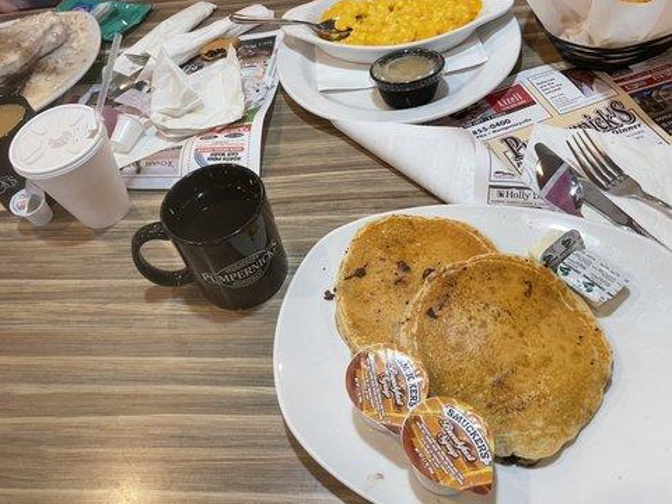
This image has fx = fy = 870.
Q: Tell me how long the chocolate chip pancake near (511, 349) is, end to end. In m, please.
A: 0.15
Q: Can u tell how long the white oval dish near (370, 98) is
In m, please.
A: 0.22
Q: Is the white oval dish near (370, 98) farther from the camera than the black coffee mug near (219, 237), or is it the other way around?
A: white oval dish
Q: What is the depth value of the chocolate chip pancake near (511, 349), in m?
A: 0.61
Q: Checking: how far is the white bowl near (373, 53) from my camera right now, in m?
A: 0.87
